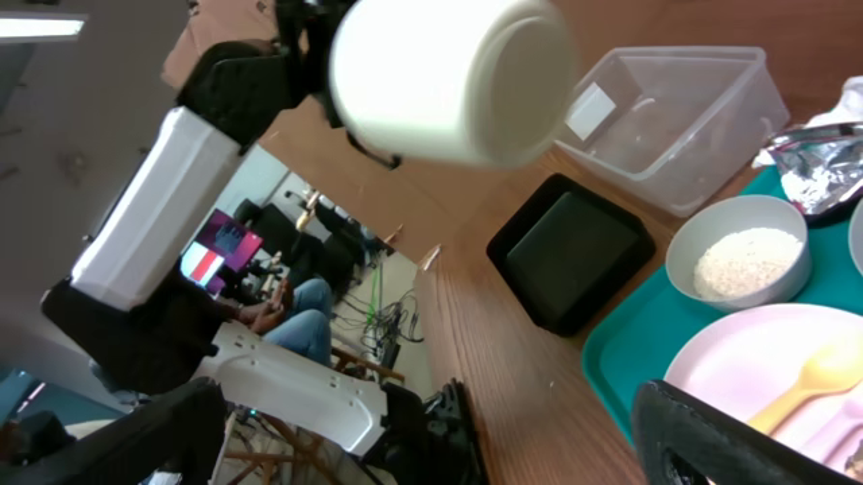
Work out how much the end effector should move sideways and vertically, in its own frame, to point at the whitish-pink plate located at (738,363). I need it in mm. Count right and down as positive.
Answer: [273, 187]
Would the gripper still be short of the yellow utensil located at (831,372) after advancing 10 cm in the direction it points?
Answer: yes
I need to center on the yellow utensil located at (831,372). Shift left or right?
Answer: right
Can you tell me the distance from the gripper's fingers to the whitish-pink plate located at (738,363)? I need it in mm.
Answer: 405
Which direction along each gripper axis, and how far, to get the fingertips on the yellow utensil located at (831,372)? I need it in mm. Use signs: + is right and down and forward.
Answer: [301, 154, 185]
